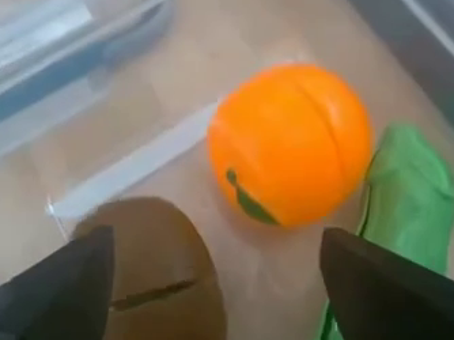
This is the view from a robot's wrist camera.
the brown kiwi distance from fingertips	1.2 inches
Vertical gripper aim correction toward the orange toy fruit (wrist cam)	up
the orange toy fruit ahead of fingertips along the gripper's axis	1.4 inches
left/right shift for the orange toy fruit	1.0 inches right
